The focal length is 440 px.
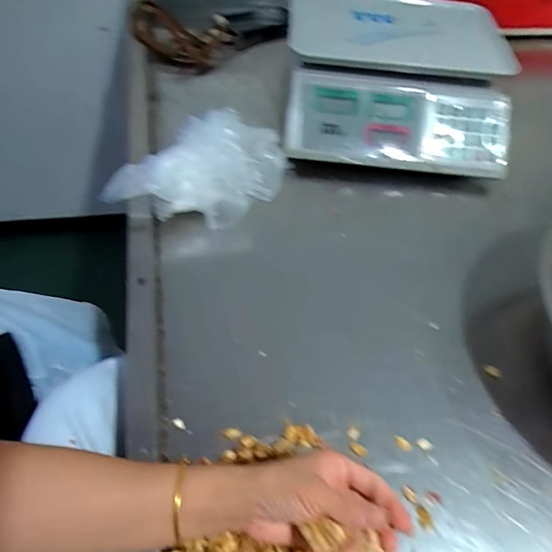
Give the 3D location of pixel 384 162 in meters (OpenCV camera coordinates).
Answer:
(0.138, -0.143, 0.556)

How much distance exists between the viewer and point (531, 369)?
50.8 centimetres

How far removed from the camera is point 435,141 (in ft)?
1.790

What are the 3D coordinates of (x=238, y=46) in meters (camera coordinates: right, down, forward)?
(-0.050, -0.310, 0.593)

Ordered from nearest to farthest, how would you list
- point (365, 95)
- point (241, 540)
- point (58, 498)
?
point (58, 498), point (241, 540), point (365, 95)

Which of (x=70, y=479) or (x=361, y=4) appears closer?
(x=70, y=479)

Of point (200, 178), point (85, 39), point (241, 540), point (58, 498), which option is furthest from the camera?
point (85, 39)

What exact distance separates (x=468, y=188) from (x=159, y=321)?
0.433 metres

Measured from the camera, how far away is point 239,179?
1.562 ft

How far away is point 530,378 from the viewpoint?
0.506 m

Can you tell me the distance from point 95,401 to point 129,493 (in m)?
0.132

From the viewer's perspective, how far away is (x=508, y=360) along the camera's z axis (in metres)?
0.528

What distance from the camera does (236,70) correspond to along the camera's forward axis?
22.69 inches

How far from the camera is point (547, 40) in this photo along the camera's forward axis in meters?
0.720

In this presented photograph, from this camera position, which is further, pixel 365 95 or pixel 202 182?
pixel 365 95

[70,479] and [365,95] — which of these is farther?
[365,95]

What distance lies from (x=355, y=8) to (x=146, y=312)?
43.6 centimetres

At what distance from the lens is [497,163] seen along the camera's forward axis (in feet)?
1.830

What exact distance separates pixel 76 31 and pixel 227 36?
24.4 cm

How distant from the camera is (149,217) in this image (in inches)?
18.25

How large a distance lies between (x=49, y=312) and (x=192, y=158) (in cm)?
25.6

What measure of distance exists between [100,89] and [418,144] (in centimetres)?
52.1

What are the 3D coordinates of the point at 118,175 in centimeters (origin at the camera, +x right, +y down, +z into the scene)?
(-15.3, -9.7, 42.6)
